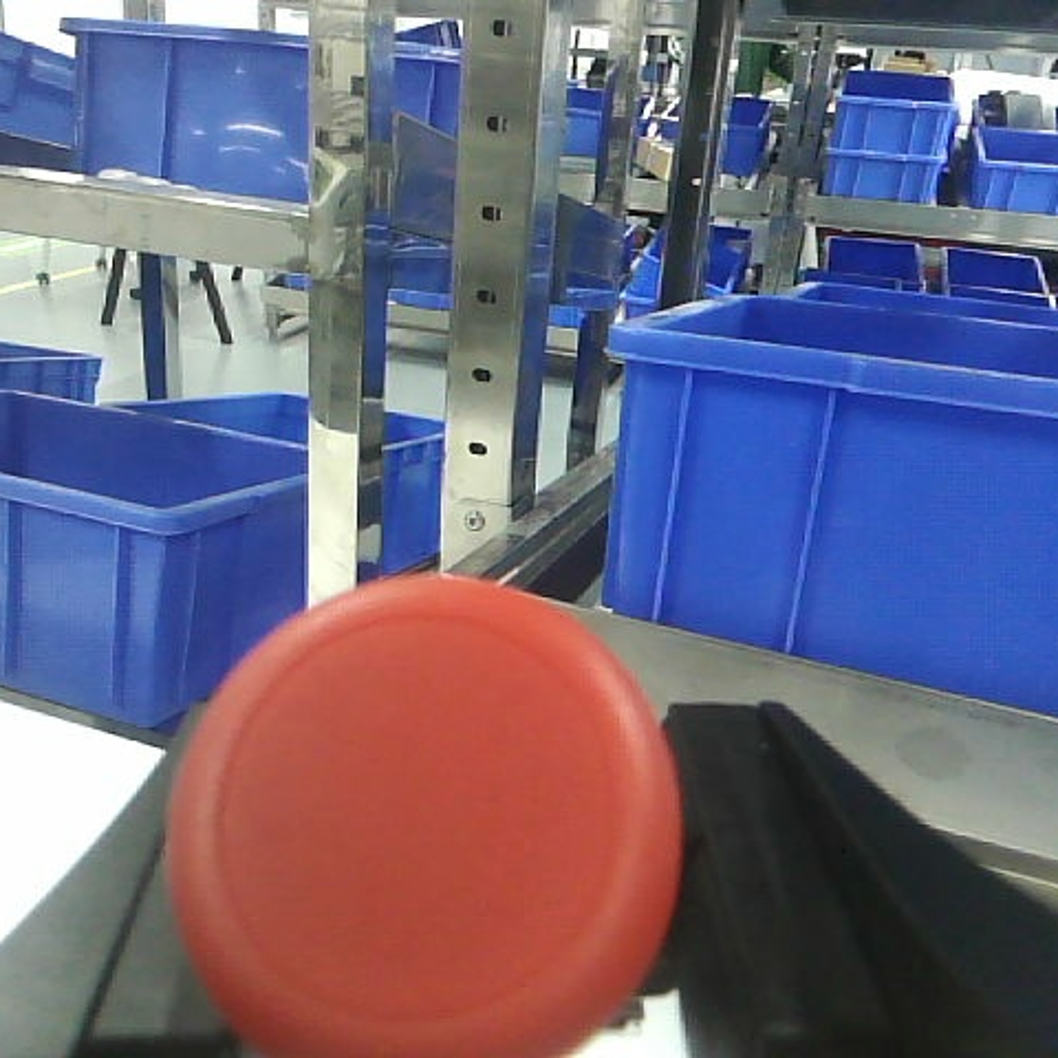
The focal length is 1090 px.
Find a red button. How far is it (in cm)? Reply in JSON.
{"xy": [424, 843], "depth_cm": 8.2}
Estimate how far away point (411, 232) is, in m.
0.724
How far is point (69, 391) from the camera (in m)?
1.617
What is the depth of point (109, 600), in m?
0.798
